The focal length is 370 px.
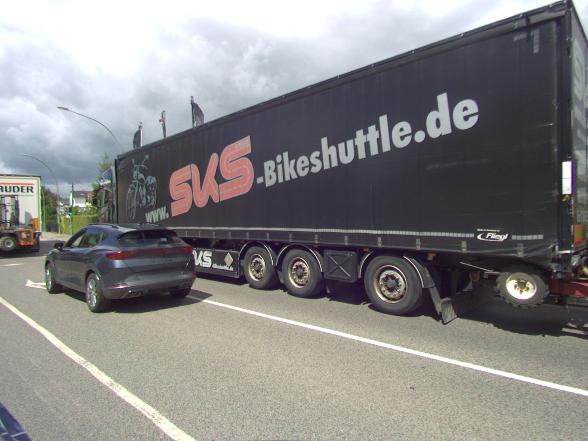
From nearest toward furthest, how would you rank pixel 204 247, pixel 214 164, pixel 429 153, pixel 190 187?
pixel 429 153, pixel 204 247, pixel 214 164, pixel 190 187

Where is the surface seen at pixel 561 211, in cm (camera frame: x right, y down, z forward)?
(307, -10, 435)

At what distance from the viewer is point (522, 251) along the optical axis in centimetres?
454

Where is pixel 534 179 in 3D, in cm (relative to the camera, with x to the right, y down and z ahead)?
(287, -48, 452)

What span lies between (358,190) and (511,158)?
2215 mm

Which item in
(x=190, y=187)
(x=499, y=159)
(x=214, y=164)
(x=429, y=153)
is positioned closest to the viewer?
(x=499, y=159)

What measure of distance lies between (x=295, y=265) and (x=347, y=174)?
82.4 inches

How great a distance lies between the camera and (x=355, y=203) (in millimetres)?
6217

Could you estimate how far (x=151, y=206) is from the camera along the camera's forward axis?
37.7 ft

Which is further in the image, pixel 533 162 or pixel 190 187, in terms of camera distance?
pixel 190 187

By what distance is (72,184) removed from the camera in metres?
47.9

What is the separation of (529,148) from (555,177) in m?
0.43

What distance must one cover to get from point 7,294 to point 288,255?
621 cm

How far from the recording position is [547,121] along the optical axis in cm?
447

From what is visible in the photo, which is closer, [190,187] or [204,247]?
[204,247]

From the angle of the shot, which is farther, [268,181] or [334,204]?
[268,181]

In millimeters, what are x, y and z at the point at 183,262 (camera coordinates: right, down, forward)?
(-1816, 674, 5977)

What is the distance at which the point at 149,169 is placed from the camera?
460 inches

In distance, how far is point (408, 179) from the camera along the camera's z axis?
5.55m

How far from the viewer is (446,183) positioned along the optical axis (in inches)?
206

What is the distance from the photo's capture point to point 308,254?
715 cm

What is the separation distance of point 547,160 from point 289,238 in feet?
14.3

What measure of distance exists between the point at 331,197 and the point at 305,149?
1.11 metres
